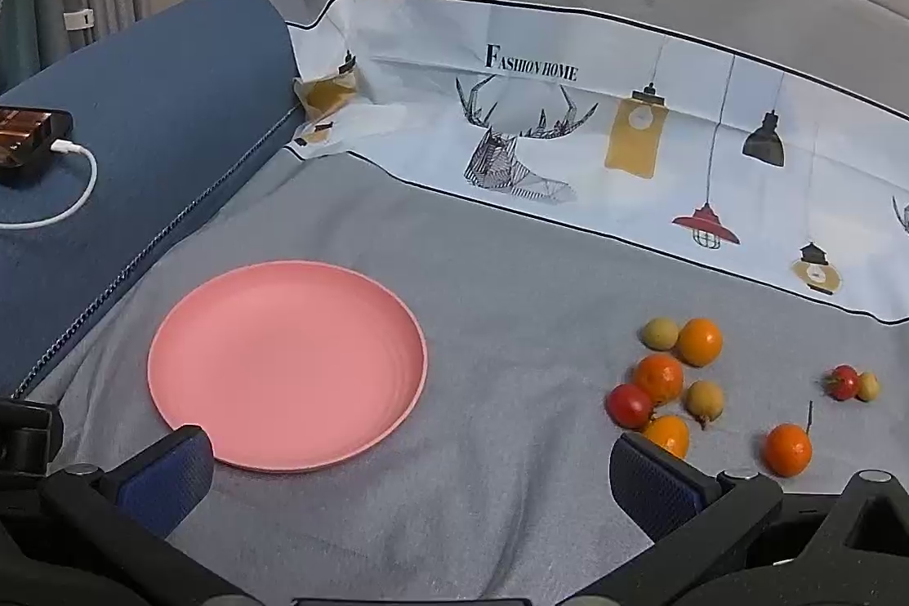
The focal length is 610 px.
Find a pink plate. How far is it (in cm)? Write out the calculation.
Location: (297, 364)
Edge pixels: (148, 365), (426, 365)
Apparent size = 426 - 148 = 278 px
Actual size: about 19.4 cm
Distance from the camera = focal length * actual size / apparent size = 610 * 19.4 / 278 = 42.6 cm
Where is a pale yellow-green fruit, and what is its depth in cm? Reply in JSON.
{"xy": [661, 331], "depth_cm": 46.6}
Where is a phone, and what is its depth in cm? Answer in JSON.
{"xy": [2, 143], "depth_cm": 33.9}
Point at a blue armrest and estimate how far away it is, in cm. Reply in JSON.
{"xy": [180, 103], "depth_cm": 48.7}
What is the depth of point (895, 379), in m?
0.44
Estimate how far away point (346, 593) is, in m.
0.31
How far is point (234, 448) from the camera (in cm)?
36.8
